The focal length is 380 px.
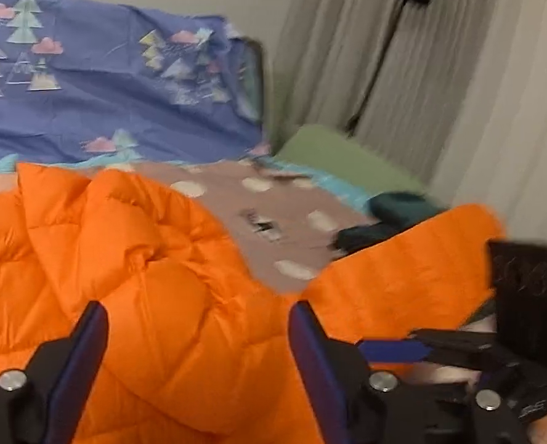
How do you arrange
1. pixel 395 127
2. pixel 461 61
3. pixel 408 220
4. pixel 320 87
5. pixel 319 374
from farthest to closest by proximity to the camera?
pixel 320 87
pixel 395 127
pixel 461 61
pixel 408 220
pixel 319 374

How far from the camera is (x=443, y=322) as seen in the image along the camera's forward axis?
451 mm

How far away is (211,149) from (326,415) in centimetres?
118.3

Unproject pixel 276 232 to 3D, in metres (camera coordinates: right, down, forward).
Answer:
(0.006, 0.022, 0.808)

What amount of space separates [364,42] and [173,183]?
1006 mm

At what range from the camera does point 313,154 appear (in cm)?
135.6

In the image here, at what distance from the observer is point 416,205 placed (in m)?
0.693

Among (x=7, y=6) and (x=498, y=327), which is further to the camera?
(x=7, y=6)

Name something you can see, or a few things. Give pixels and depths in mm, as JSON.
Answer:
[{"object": "orange puffer jacket", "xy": [49, 311], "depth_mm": 191}, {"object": "bed", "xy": [283, 212], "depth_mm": 897}]

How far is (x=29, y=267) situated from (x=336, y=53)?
1.493 metres

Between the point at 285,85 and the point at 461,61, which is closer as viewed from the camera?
the point at 461,61

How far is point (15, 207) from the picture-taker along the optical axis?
21.9cm

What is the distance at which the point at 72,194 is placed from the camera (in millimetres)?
240

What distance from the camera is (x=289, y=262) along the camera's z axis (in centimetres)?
69.1

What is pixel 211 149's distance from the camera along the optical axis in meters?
1.213

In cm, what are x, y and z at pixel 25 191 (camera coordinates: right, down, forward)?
(-17.4, -2.1, 22.9)

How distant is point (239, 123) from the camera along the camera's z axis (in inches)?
51.24

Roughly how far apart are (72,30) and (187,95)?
424mm
